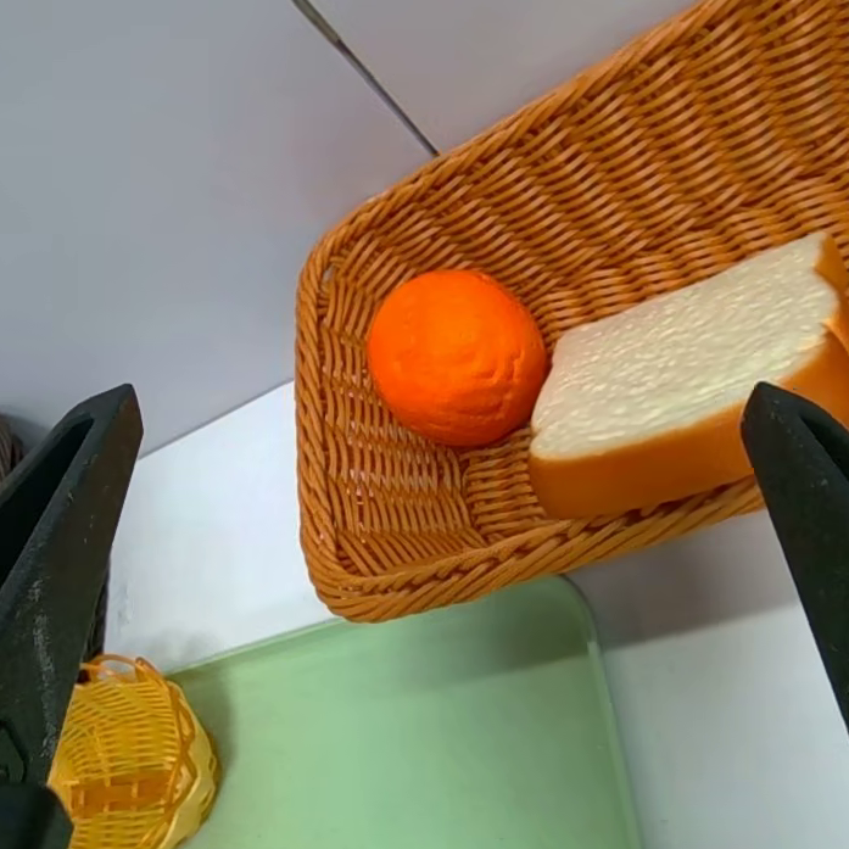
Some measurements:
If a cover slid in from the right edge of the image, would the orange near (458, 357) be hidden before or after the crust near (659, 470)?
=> after
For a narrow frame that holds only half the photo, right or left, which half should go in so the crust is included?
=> right
